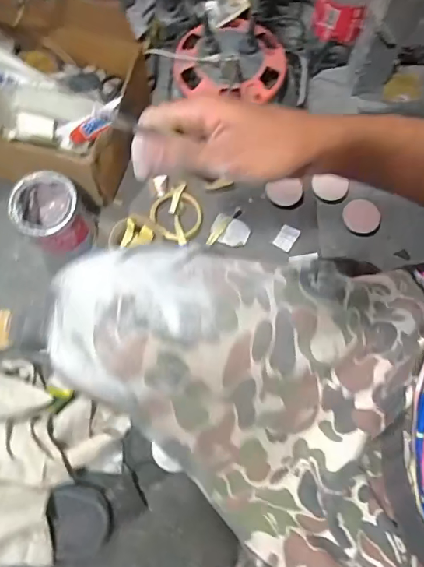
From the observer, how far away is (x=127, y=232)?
77.0 cm

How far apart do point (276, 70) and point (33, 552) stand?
0.857 m

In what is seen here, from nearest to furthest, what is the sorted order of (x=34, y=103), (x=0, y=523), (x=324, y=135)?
(x=324, y=135), (x=0, y=523), (x=34, y=103)

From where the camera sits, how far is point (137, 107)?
771 millimetres

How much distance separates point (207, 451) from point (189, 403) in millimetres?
63

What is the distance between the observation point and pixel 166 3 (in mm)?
830

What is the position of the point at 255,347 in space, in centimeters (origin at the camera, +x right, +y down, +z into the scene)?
(3.0, 4.5, 30.8)

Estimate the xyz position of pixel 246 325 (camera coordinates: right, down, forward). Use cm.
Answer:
(2.3, 2.9, 30.4)

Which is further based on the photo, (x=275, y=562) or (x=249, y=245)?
(x=249, y=245)

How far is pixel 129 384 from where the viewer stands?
0.286 metres

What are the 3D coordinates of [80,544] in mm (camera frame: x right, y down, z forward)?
(-182, 361, 612)

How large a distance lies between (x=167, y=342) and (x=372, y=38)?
24.19 inches

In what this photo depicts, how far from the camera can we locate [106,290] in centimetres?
28.0

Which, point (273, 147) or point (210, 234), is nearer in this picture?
point (273, 147)

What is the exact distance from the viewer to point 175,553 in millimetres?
666

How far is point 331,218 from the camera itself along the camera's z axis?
80.6 cm

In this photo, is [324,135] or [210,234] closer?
[324,135]

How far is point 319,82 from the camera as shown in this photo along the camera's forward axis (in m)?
0.805

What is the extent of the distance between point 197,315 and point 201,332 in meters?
0.011

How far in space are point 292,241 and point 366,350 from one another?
482 millimetres

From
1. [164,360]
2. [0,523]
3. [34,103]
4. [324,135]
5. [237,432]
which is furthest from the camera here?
[34,103]

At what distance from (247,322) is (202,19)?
29.10 inches

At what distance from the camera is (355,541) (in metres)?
0.355
